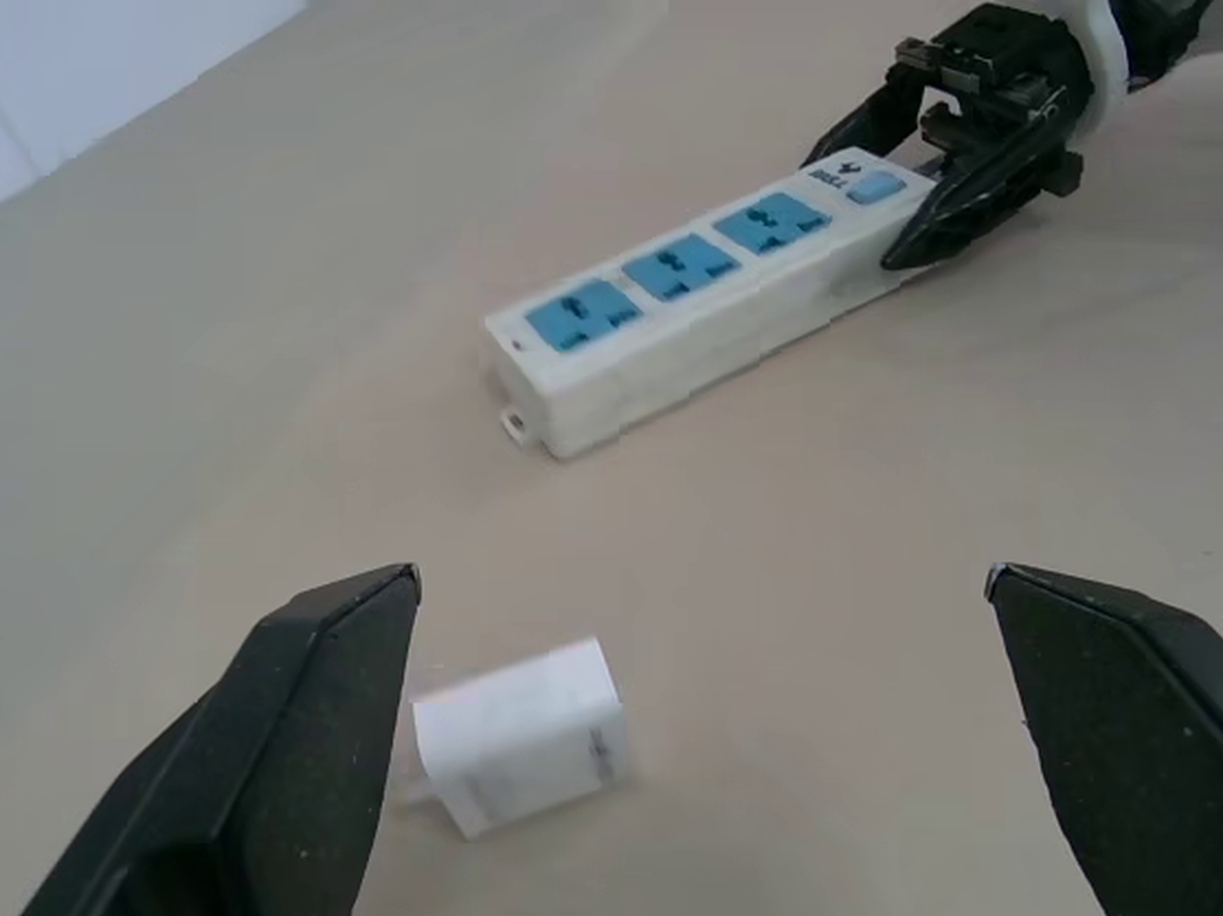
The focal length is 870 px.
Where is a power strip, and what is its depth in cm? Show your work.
Location: (642, 330)
Endpoints: (509, 396), (925, 196)
Apparent span = sqrt((925 - 509)**2 + (396 - 196)**2) = 462 px
Actual span ~ 16.4 cm
Distance from the camera = focal length * actual span / apparent span = 870 * 16.4 / 462 = 30.9 cm
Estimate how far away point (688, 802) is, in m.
0.204
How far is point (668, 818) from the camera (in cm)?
20.2
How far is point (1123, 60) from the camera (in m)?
0.293
